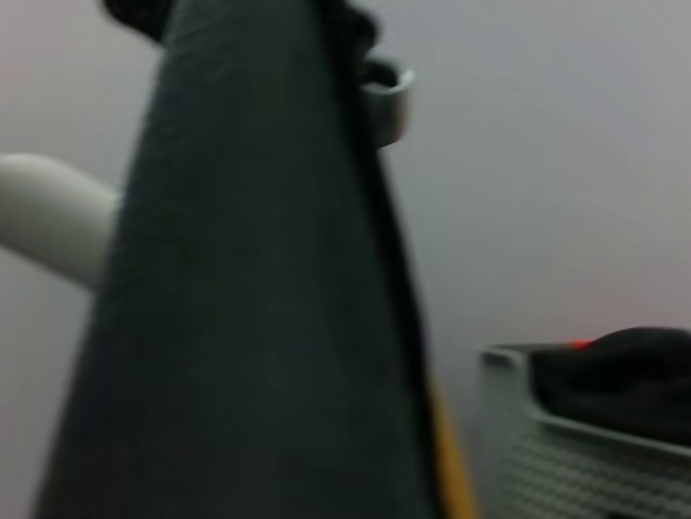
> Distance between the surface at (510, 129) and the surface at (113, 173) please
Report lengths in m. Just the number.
0.328
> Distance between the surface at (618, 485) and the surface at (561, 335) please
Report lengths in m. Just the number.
0.274
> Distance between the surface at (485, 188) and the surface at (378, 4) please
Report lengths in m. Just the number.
0.177
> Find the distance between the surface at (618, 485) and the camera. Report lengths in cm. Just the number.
47.8
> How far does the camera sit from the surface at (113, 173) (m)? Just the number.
0.676
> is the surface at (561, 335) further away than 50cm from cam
yes
